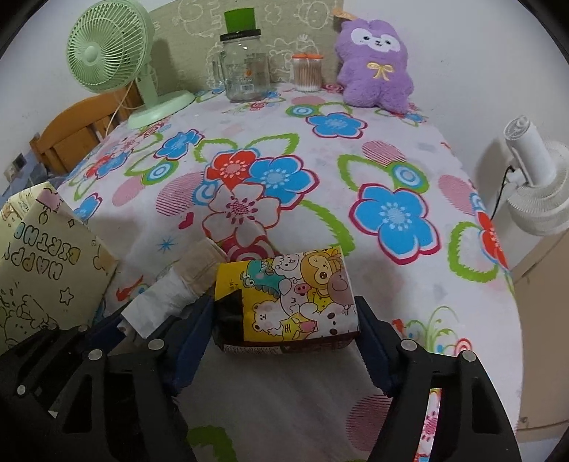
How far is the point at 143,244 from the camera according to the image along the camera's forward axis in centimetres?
17.1

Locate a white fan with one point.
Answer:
[540,196]

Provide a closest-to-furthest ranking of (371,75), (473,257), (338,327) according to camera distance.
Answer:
(338,327), (473,257), (371,75)

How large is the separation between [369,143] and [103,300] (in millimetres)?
321

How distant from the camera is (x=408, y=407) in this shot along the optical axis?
0.041 meters

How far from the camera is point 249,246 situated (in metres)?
0.162

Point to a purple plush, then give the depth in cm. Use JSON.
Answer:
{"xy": [374, 68], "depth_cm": 27.8}

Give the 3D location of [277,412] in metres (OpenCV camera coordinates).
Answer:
(-0.004, 0.098, 0.092)

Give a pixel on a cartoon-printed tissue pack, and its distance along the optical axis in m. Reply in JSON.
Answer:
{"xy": [296, 295], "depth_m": 0.107}

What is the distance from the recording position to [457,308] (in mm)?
118

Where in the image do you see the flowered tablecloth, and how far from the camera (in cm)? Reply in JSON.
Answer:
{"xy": [394, 167], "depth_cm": 21.5}

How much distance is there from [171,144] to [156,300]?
0.257 m

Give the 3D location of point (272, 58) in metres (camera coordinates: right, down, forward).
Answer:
(-0.026, -0.394, 0.400)

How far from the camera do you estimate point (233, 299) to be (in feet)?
0.358

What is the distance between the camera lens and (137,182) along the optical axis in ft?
0.763

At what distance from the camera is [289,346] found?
96 millimetres

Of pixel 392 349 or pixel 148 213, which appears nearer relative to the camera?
pixel 392 349

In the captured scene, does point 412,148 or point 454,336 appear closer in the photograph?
point 454,336

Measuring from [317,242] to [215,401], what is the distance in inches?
4.96

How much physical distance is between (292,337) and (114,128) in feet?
2.740

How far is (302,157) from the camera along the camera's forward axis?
23.0cm
